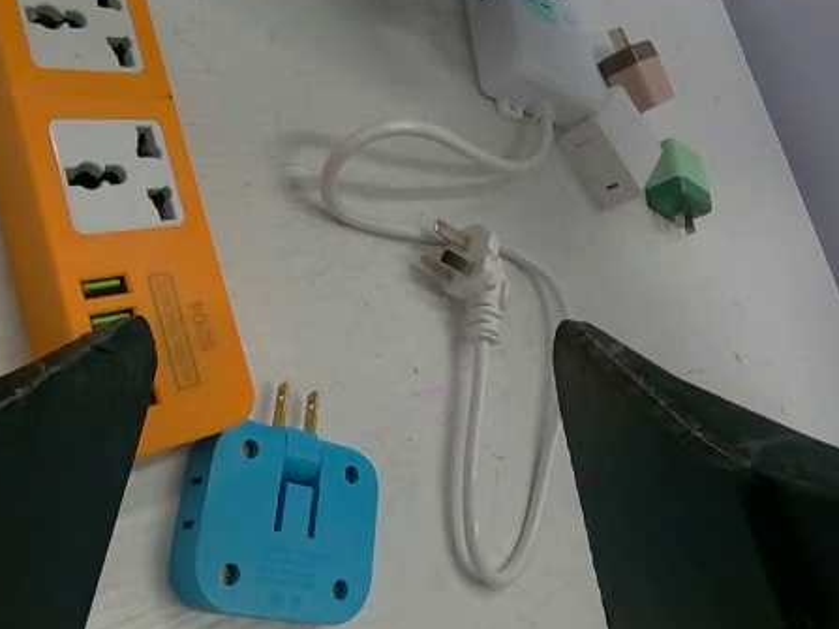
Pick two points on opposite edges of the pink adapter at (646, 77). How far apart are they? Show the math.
Actual span: about 5.1 cm
Edges: (614, 51), (671, 98)
Apparent span = sqrt((671 - 614)^2 + (98 - 51)^2) = 74 px
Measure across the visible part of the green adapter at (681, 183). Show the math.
Actual span: about 4.9 cm
Edges: (664, 216), (697, 155)
Apparent span = sqrt((697 - 664)^2 + (216 - 155)^2) = 69 px
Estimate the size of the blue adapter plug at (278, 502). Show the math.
Actual span: about 5.5 cm
Edges: (265, 617), (287, 428)
Apparent span = sqrt((287 - 265)^2 + (617 - 428)^2) = 190 px
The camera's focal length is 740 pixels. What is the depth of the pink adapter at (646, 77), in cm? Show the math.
Depth = focal length * actual span / apparent span = 740 * 5.1 / 74 = 51.0 cm
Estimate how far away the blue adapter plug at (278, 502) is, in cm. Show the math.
Depth = focal length * actual span / apparent span = 740 * 5.5 / 190 = 21.4 cm
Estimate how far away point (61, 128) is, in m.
0.203
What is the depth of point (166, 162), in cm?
22.1
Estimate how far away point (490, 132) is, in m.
0.396
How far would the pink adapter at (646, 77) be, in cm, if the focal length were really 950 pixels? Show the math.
Depth = focal length * actual span / apparent span = 950 * 5.1 / 74 = 65.5 cm
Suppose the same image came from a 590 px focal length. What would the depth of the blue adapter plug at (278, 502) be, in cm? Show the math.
Depth = focal length * actual span / apparent span = 590 * 5.5 / 190 = 17.1 cm
